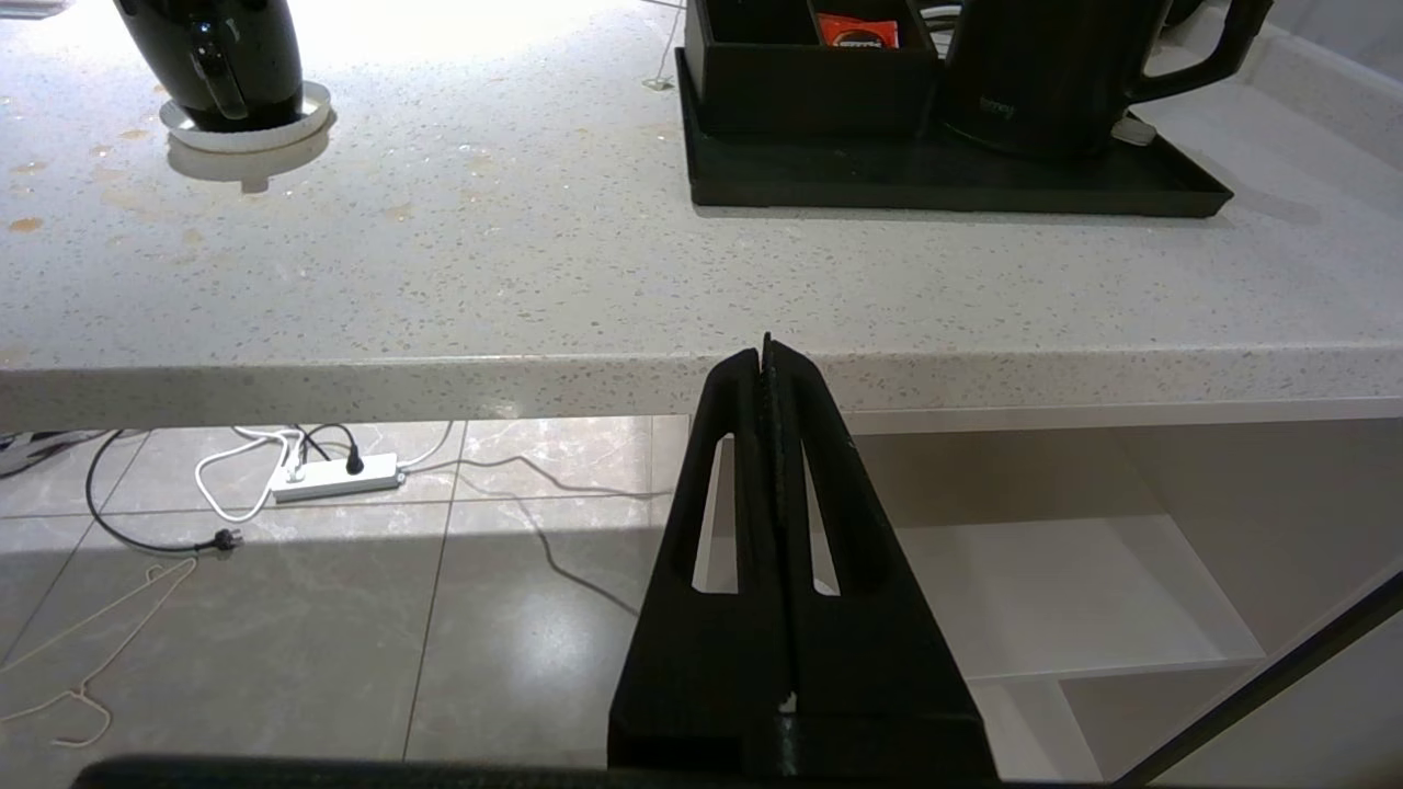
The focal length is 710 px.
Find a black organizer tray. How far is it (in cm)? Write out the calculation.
Location: (933, 171)
Edge pixels: (684, 125), (1178, 216)
Size in pixels = √((1178 − 684)² + (216 − 125)²) = 502 px
Real size ≈ 34.0 cm
Distance = focal length × real size / size in pixels = 710 × 34.0 / 502 = 48.1 cm
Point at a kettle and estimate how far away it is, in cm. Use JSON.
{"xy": [1045, 78], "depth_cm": 47.9}
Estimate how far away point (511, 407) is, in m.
0.336
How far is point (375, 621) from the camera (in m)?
1.135
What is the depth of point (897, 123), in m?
0.510
